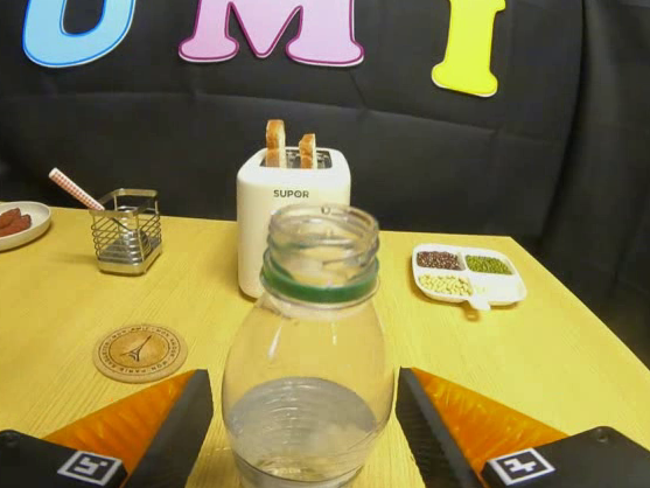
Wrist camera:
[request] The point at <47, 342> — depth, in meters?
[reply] The depth is 0.297 meters.
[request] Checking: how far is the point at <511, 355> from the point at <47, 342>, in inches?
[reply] About 18.2 inches apart.
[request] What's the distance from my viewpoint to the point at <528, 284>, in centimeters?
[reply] Close to 49.0 centimeters.
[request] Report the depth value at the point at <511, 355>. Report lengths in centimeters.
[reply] About 33.6 centimeters from the camera.
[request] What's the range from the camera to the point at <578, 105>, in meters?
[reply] I'd estimate 0.733 meters.
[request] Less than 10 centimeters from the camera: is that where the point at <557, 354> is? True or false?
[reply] false
